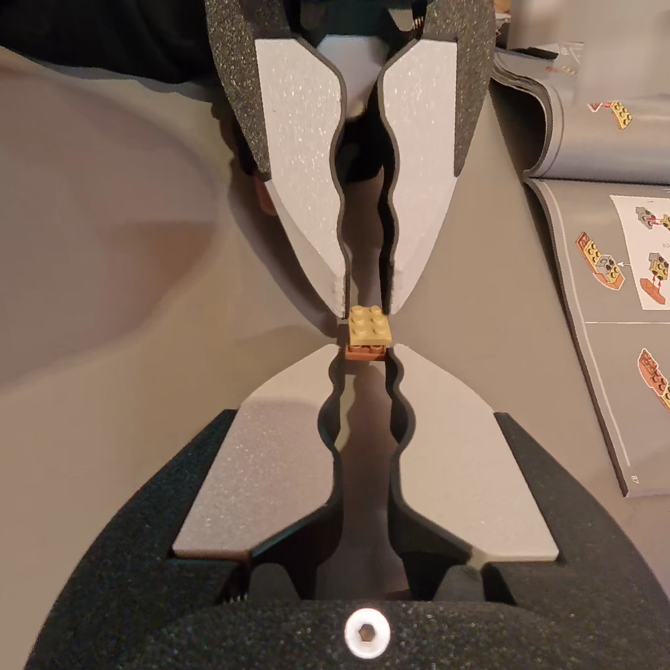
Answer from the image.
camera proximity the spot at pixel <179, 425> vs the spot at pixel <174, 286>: the spot at pixel <179, 425>
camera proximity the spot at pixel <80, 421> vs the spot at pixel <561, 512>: the spot at pixel <561, 512>
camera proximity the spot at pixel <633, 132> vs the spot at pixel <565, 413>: the spot at pixel <565, 413>
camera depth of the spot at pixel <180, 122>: 24.0 centimeters
